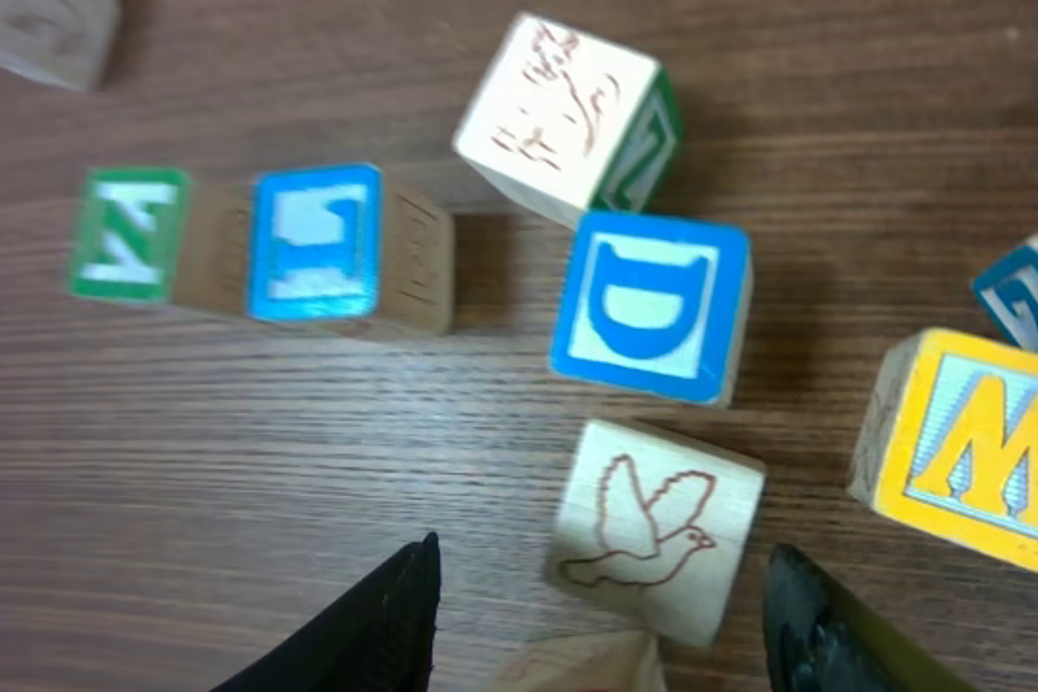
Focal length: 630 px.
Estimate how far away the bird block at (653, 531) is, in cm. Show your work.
Real span ≈ 3.1 cm
Opposite edges: (560, 502), (740, 558)
Span in the image = √((740 - 560)² + (558 - 502)²) = 189 px
Depth = focal length · real span / span in the image = 630 · 3.1 / 189 = 10.3 cm
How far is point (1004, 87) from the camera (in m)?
0.126
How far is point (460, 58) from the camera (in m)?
0.160
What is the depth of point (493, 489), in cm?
14.2
